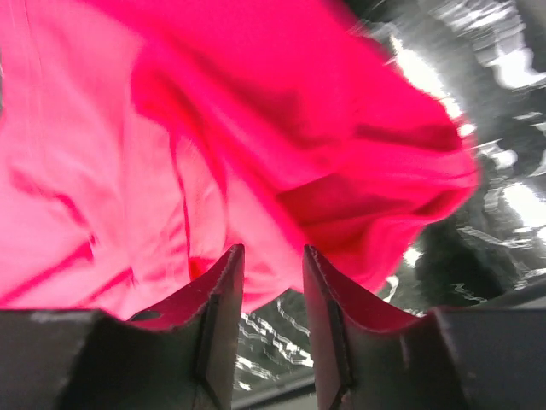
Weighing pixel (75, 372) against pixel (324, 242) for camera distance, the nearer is pixel (75, 372).
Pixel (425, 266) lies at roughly 221 millimeters from the camera.
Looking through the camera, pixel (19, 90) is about 182 millimeters away.
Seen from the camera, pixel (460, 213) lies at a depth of 192 millimeters.
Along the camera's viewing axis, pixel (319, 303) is 108 millimeters out.
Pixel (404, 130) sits 163 millimeters from the camera.
